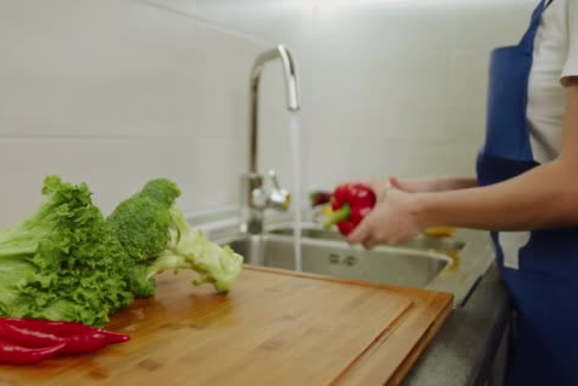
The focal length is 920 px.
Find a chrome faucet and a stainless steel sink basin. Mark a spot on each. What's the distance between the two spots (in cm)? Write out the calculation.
Chrome faucet: pixel (252, 177), depth: about 161.8 cm
Stainless steel sink basin: pixel (342, 259), depth: about 158.6 cm
Difference across the image: about 21.1 cm
Depth difference = 161.8 - 158.6 = 3.2 cm
Total distance = sqrt(difference across the image^2 + depth difference^2) = sqrt(21.1^2 + 3.2^2) = 21.3 cm
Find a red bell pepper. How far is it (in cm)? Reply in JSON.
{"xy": [349, 206], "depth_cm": 140.2}
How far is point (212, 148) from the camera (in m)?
1.610
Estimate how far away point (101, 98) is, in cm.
134.8
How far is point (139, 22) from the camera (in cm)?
140.1
